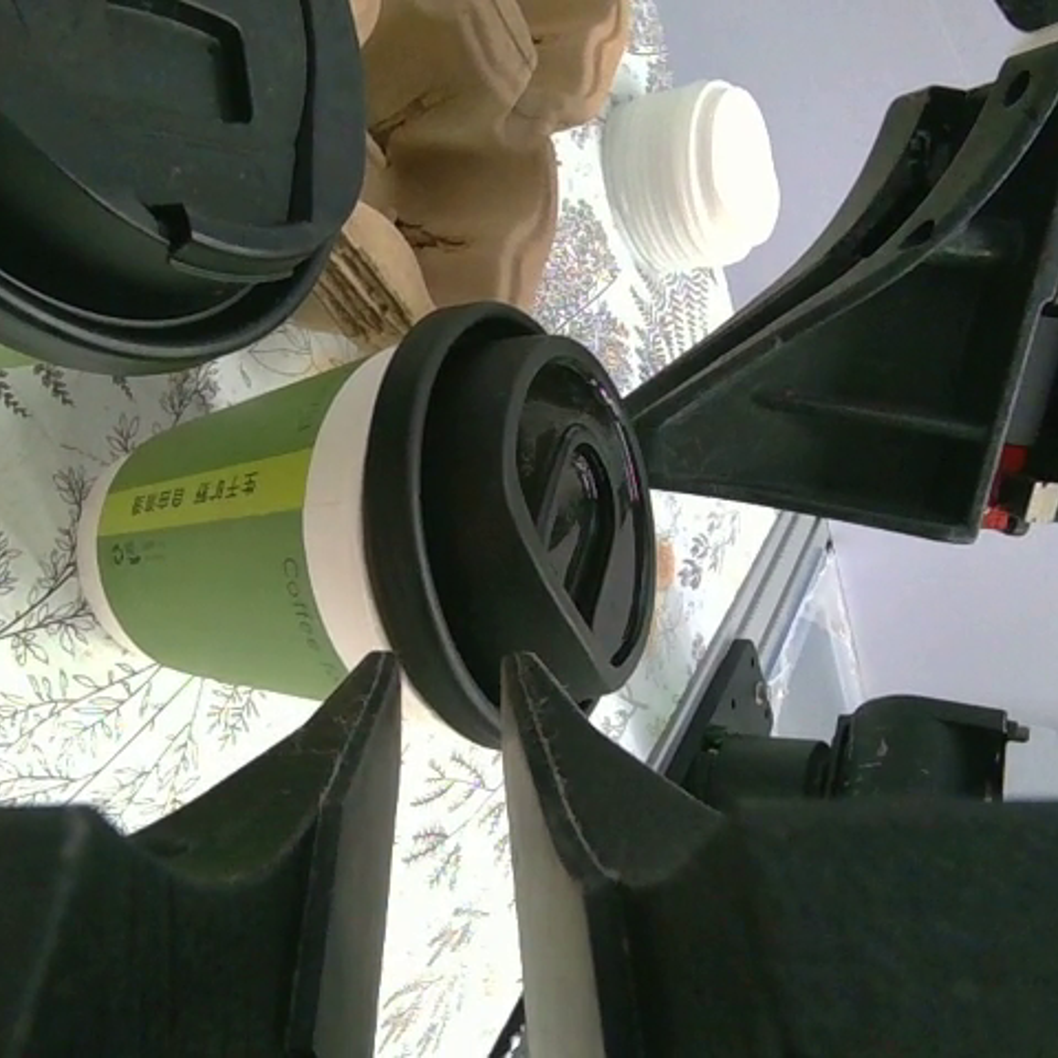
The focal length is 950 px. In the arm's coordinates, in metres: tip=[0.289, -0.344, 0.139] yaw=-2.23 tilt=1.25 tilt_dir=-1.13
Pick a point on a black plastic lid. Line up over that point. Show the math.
Black plastic lid: pixel (512, 541)
Going straight down, the gripper lands at: (419, 659)
Offset right in the image ≈ 0.008 m
Offset up in the image ≈ 0.019 m
Image right, in the arm's axes = (cos(yaw), sin(yaw)) = (cos(-2.23), sin(-2.23)) = (-0.612, -0.790)
Image up, in the arm's axes = (-sin(yaw), cos(yaw)) = (0.790, -0.612)
Move = offset right · image right + offset up · image up = 0.008 · (-0.612, -0.790) + 0.019 · (0.790, -0.612) = (0.010, -0.018) m
Goal = tip + move = (0.289, -0.344) + (0.010, -0.018) = (0.299, -0.362) m
Length of the move = √(0.010² + (-0.018)²) = 0.021 m
Lined up already (within 0.02 m)? 0.021 ≥ 0.02, so no
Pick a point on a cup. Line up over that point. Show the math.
Cup: pixel (402, 512)
Going straight down, the gripper lands at: (419, 659)
Offset right in the image ≈ -0.004 m
Offset up in the image ≈ 0.023 m
Image right, in the arm's axes = (cos(yaw), sin(yaw)) = (cos(-2.23), sin(-2.23)) = (-0.612, -0.790)
Image up, in the arm's axes = (-sin(yaw), cos(yaw)) = (0.790, -0.612)
Move = offset right · image right + offset up · image up = -0.004 · (-0.612, -0.790) + 0.023 · (0.790, -0.612) = (0.021, -0.011) m
Goal = tip + move = (0.289, -0.344) + (0.021, -0.011) = (0.310, -0.355) m
Length of the move = √(0.021² + (-0.011)²) = 0.024 m
Lined up already (within 0.02 m)? 0.024 ≥ 0.02, so no
